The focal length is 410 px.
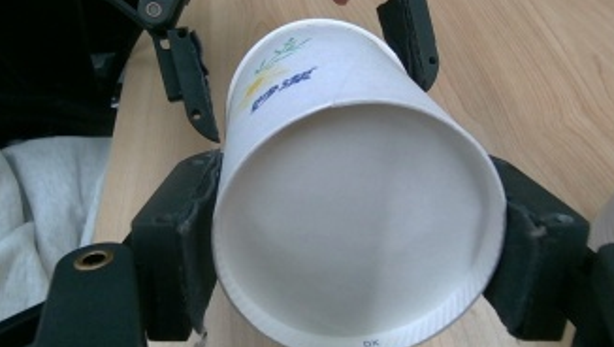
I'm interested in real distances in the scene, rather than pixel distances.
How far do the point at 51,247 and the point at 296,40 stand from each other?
0.249 m

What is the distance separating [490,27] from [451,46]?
0.037m

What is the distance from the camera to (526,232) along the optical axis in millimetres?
75

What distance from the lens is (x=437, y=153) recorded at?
7.3cm

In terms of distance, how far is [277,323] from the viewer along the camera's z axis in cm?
8.3

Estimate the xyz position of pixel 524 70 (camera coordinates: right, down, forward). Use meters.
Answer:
(0.149, -0.071, 0.277)

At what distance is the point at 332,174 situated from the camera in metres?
0.073

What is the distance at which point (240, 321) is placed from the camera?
21.4 centimetres

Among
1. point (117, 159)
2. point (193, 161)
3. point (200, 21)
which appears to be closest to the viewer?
point (193, 161)

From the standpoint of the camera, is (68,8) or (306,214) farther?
(68,8)

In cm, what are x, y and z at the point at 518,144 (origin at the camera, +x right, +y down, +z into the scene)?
(12.7, -1.8, 24.5)

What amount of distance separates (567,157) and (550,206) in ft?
0.624

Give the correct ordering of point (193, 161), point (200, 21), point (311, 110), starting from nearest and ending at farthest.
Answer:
point (311, 110) → point (193, 161) → point (200, 21)

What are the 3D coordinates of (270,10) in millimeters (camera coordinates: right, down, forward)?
(-34, -150, 370)

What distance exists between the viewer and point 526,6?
0.315 m

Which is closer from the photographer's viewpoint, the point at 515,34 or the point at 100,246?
the point at 100,246

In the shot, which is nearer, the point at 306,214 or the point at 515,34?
the point at 306,214

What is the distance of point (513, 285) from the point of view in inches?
3.11

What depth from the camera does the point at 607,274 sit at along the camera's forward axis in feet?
0.214

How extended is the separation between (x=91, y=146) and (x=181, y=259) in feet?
0.992

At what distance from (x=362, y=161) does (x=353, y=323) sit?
34mm

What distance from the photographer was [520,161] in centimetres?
23.8

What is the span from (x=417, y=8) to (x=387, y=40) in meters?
0.021
